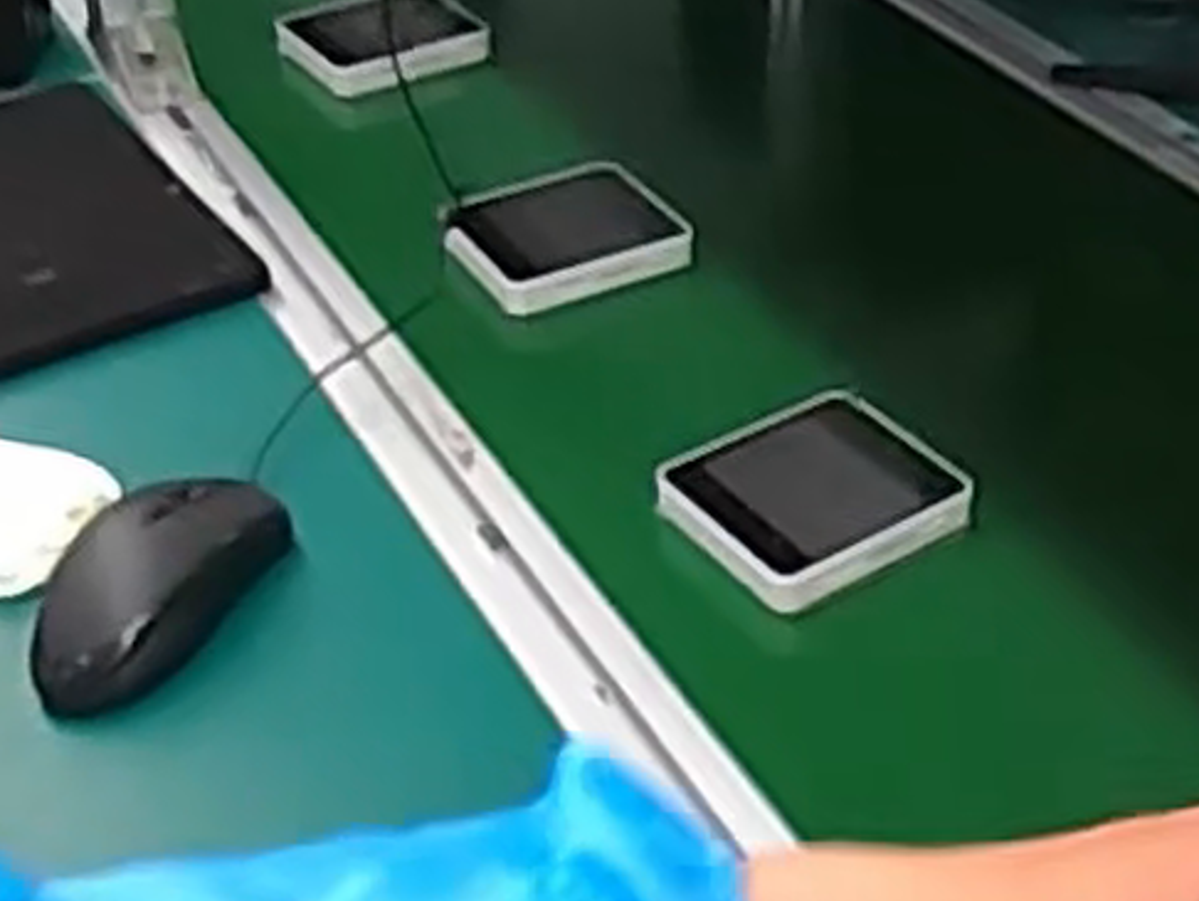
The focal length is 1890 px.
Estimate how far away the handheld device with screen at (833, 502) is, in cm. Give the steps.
Endpoints: (655, 472), (972, 506)
True size ~ 12.3 cm
Size in the image = sqrt((972 - 655)**2 + (506 - 472)**2) = 319 px
Distance = focal length * true size / size in the image = 1890 * 12.3 / 319 = 72.9 cm
